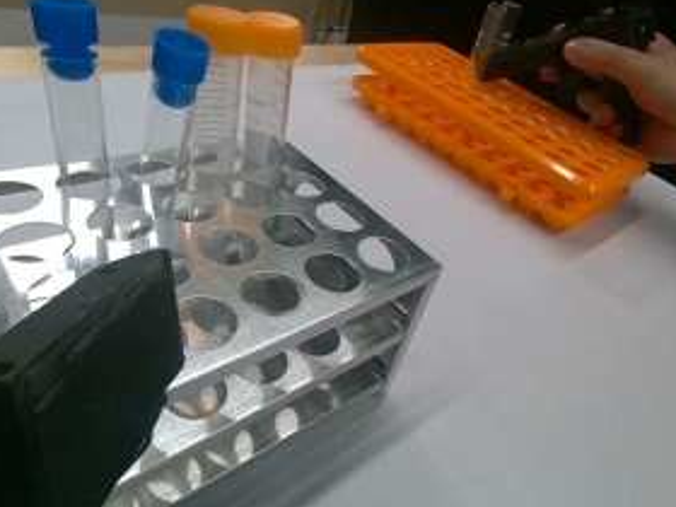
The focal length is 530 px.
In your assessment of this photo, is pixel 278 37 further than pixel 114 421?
Yes

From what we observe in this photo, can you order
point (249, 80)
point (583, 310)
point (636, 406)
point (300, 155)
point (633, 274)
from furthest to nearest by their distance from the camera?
point (633, 274) > point (583, 310) > point (636, 406) > point (300, 155) > point (249, 80)

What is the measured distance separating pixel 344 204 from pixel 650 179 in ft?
1.46

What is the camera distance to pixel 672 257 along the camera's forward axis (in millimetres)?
392

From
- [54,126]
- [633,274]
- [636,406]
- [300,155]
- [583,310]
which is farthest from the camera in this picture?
[633,274]

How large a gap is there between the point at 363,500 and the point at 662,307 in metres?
0.26

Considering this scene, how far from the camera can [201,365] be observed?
0.13m

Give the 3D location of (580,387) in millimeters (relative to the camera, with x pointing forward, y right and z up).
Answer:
(259, 125, -69)

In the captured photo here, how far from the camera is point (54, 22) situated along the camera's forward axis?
14.5cm

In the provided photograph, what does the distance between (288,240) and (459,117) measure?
0.858ft

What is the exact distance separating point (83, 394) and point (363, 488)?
152 mm

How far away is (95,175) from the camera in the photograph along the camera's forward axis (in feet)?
0.59

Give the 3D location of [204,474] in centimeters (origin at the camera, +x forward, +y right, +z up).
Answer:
(16.7, -4.1, -6.9)

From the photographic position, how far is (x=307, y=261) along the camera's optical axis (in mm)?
172

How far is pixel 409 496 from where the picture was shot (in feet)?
0.64

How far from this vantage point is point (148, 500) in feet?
0.51

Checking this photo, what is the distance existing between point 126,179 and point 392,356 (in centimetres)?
11.8

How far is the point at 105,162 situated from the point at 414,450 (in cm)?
15.7

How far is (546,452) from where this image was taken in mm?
223

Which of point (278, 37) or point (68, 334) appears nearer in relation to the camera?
point (68, 334)

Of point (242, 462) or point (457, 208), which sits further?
point (457, 208)

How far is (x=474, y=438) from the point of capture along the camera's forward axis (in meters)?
0.22

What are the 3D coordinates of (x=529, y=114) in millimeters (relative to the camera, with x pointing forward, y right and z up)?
(428, 161, 116)
